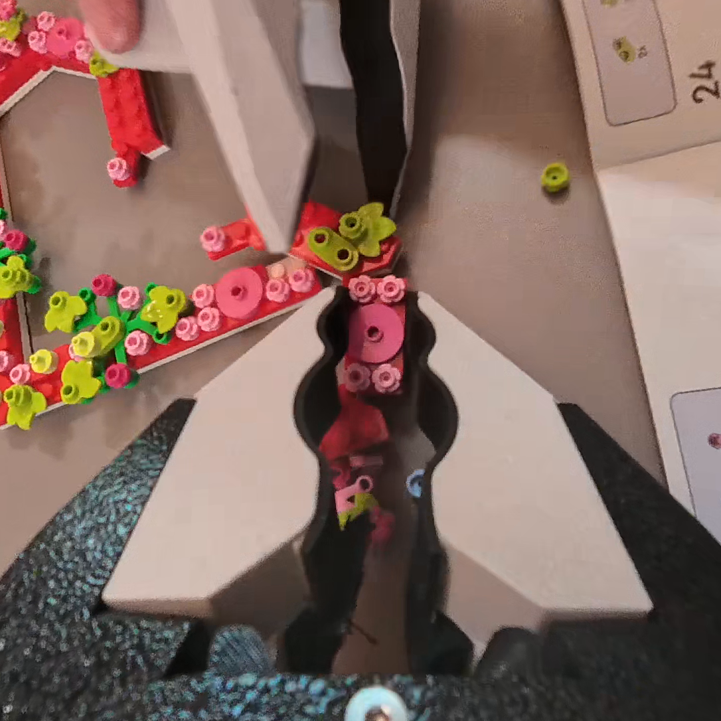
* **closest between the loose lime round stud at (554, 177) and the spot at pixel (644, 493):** spot at pixel (644, 493)
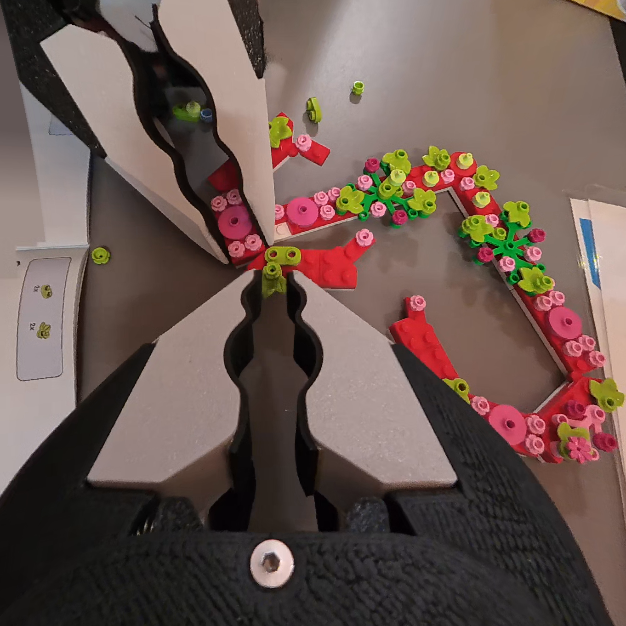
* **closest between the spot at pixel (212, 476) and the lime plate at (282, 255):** spot at pixel (212, 476)
